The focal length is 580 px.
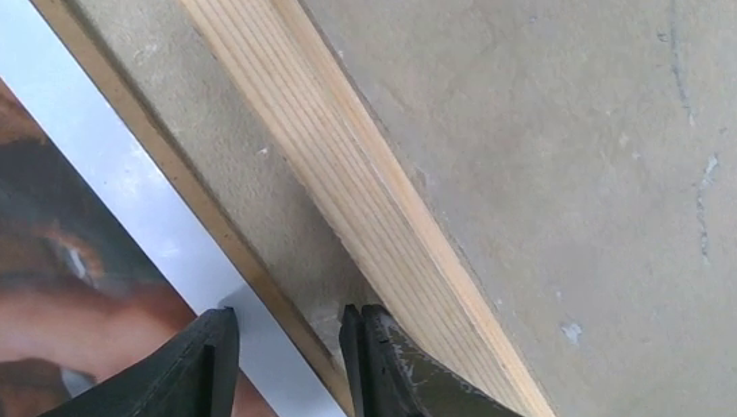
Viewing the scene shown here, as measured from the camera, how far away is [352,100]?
0.137m

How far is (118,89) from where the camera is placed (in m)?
0.128

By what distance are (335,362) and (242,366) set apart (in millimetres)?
25

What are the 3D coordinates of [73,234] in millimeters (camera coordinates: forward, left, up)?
(137, 73, -6)

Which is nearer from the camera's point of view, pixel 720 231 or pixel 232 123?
pixel 232 123

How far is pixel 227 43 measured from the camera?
12.8 cm

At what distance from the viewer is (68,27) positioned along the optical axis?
123 mm

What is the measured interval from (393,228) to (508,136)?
0.036 meters

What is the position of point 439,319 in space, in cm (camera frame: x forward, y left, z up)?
(15.5, -1.8, -2.9)

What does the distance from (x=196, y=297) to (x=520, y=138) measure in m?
0.091

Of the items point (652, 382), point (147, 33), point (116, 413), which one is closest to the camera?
point (116, 413)

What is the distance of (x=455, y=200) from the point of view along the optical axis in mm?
148

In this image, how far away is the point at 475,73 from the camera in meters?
0.139

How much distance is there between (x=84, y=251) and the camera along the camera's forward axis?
0.139 meters

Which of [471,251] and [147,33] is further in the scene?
[471,251]

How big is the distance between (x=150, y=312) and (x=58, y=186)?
0.039 metres

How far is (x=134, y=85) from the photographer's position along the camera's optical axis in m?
0.131

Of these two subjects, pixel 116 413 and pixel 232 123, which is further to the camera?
pixel 232 123

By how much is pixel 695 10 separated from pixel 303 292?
4.57 inches

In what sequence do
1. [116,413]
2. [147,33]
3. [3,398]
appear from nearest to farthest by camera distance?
[116,413] → [147,33] → [3,398]

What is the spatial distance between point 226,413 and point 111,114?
0.072 m

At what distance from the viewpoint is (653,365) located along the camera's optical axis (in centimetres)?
17.1

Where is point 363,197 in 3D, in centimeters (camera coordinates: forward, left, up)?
(14.2, 0.1, 0.3)
